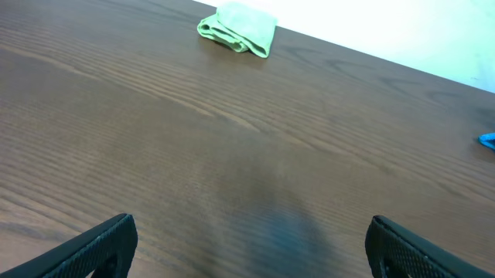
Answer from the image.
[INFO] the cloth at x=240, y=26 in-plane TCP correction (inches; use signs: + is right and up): (-0.7, +2.3)
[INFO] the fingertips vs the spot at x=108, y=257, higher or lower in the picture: higher
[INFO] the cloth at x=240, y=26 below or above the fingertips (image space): above
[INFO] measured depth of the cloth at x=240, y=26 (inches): 17.3
